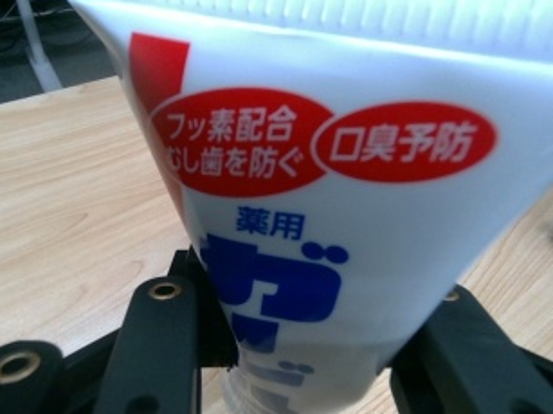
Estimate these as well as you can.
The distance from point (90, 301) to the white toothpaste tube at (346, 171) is 26 centimeters.
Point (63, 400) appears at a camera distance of 6 centimeters.
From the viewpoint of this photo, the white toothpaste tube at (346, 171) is 5 centimeters away.
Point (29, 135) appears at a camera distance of 34 centimeters.
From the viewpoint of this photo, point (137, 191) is 32 centimeters away.
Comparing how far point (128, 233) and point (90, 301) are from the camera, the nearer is point (90, 301).
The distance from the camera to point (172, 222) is 31 centimeters.
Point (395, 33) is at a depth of 4 centimeters.
